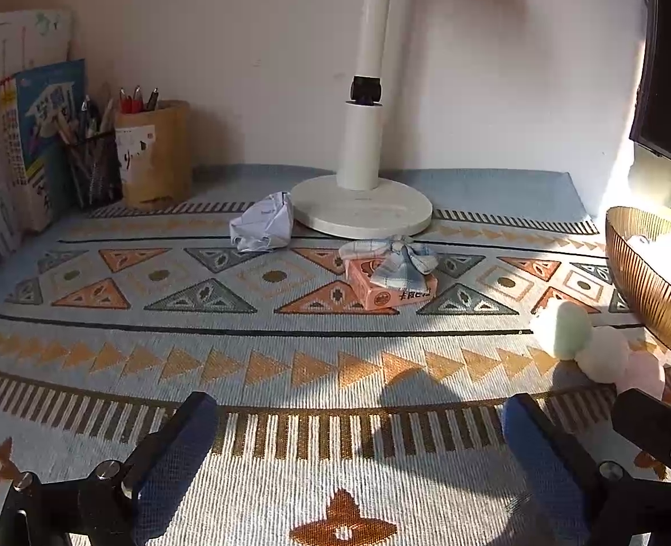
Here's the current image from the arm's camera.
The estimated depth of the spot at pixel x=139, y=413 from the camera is 15.9 centimeters.
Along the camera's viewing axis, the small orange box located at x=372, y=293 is 23.7 centimeters out.
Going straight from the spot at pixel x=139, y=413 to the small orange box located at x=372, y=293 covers 16.5 centimeters.
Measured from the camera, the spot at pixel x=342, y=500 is 13.1 centimeters away.
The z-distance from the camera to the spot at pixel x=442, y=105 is 41.3 centimeters.
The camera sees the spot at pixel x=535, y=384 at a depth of 18.9 centimeters.
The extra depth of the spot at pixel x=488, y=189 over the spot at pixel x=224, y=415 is 27.9 centimeters.
